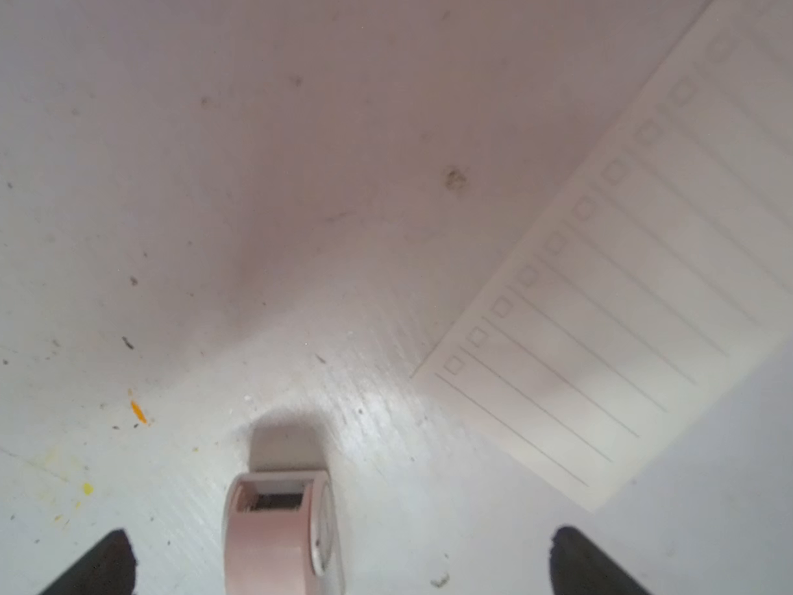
* **fingertip advance needed to reach the small glossy pink plastic stapler:** 1.2 centimeters
* **the small glossy pink plastic stapler L-R distance from jaws:** left by 2.0 centimeters
* **Image-frame vertical shift to point the jaws at the small glossy pink plastic stapler:** down
